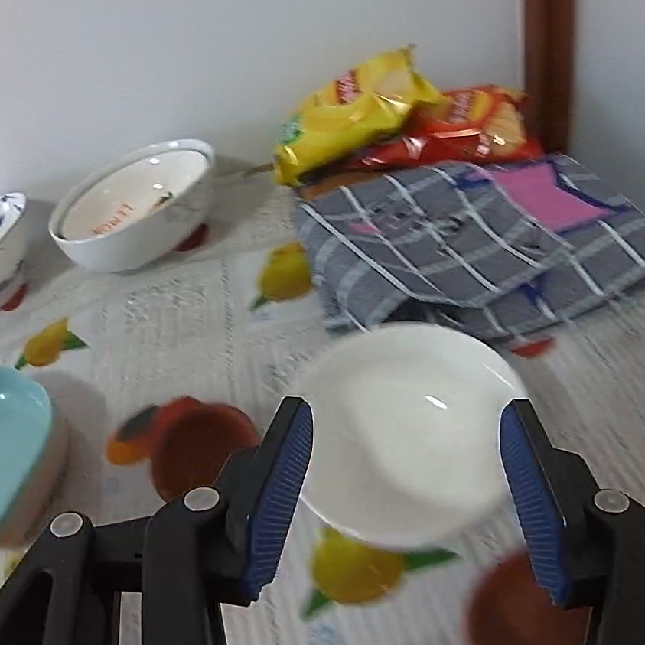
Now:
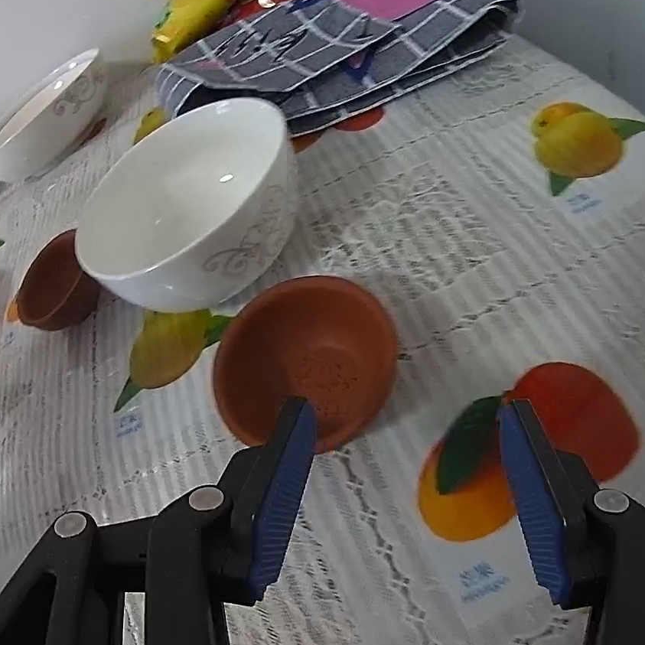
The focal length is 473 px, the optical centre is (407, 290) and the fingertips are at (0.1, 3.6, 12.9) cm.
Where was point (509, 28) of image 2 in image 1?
out of view
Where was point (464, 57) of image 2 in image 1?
[627, 296]
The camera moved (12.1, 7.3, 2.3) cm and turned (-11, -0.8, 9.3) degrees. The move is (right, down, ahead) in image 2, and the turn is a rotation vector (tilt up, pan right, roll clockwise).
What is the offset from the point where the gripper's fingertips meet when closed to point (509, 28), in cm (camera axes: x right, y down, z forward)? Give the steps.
In image 1: out of view, so can't triangulate
Depth ~ 27.6 cm
Right of the camera ~ 6.8 cm
Down from the camera ~ -17.5 cm
Offset = (right, down, depth) - fingertips = (6.8, -17.5, 27.6) - (0.1, 3.6, 12.9) = (6.7, -21.1, 14.7) cm
Would closing now pinch that exact spot? no
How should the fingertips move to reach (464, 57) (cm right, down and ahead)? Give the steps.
In image 1: (627, 296)
Lens distortion: too large to triangulate
Depth ~ 28.5 cm
Right of the camera ~ 3.8 cm
Down from the camera ~ -15.4 cm
Offset = (right, down, depth) - fingertips = (3.8, -15.4, 28.5) - (0.1, 3.6, 12.9) = (3.7, -19.0, 15.6) cm
Would closing now pinch that exact spot? no
